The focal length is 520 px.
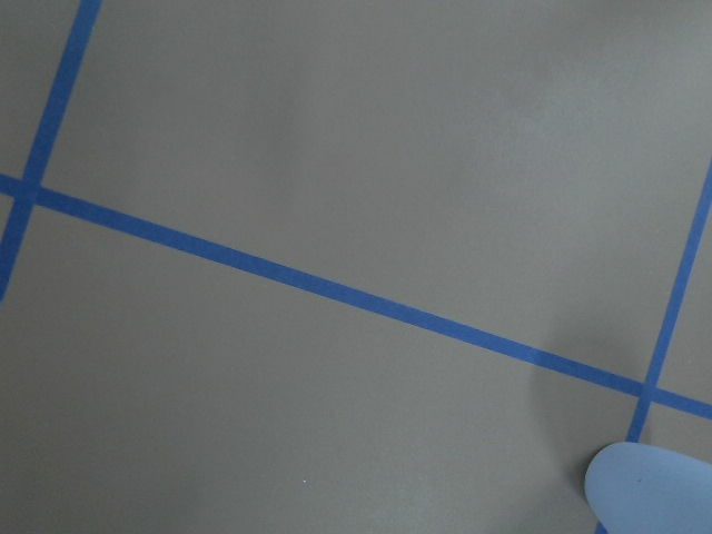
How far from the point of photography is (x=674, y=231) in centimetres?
34.8

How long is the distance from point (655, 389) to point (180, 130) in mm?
347

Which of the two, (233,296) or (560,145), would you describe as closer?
(233,296)

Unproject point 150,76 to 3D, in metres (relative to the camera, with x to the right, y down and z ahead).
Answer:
(-0.113, -0.107, 0.285)

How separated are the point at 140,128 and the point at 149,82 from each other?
26 mm

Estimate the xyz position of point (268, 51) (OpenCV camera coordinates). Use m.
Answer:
(-0.050, -0.125, 0.295)

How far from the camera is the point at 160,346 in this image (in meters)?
0.292

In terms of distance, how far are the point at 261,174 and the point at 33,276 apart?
135 mm

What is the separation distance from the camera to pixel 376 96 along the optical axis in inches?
12.10

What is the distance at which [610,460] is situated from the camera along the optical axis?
32.7cm

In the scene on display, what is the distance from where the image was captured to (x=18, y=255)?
0.278m

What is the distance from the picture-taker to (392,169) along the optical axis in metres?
0.311

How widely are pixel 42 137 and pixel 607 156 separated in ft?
1.105

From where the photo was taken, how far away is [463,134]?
1.043 ft

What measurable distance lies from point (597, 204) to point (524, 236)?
0.182 ft

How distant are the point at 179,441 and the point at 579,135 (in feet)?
1.010

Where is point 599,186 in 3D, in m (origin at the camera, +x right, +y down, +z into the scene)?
(0.158, -0.054, 0.336)

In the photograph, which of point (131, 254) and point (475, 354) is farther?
point (475, 354)

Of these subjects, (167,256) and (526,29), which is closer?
(167,256)

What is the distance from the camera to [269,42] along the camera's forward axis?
295 mm

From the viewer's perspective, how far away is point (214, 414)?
29.9 centimetres
